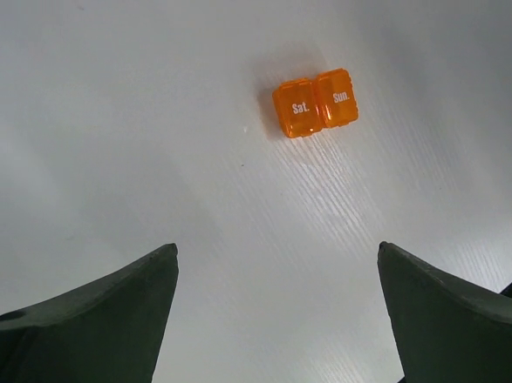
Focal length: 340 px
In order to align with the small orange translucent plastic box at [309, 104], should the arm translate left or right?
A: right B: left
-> A: right
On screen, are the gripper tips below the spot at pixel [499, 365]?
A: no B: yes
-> A: no
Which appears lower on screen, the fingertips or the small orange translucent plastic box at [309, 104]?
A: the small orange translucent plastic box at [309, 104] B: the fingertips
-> B: the fingertips
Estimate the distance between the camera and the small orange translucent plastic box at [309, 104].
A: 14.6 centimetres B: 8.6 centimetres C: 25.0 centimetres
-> C: 25.0 centimetres
